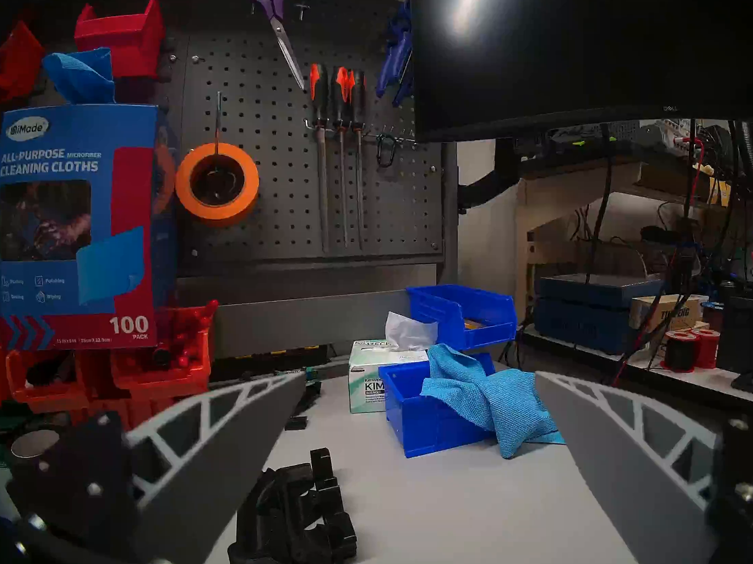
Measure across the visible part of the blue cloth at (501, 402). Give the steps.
Real span ≈ 20.4 cm
Edges: (430, 347), (554, 442)
Span in the image = √((554 - 430)² + (442 - 347)²) = 156 px
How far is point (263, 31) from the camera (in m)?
0.47
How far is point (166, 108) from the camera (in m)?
0.43
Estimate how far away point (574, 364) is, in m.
0.70
